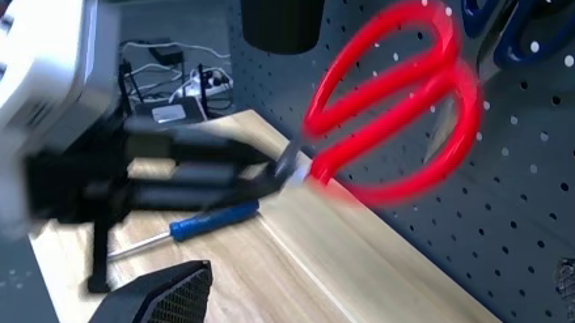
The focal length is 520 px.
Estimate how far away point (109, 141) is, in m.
0.20
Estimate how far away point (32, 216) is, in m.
0.20
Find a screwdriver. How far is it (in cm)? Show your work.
Pixel: (182, 229)
Endpoints: (132, 245), (258, 208)
Span in the image = √((258 − 132)² + (245 − 208)²) = 131 px
Real span ≈ 12.0 cm
Depth = focal length × real span ÷ span in the image = 520 × 12.0 ÷ 131 = 47.6 cm
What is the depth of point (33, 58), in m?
0.14
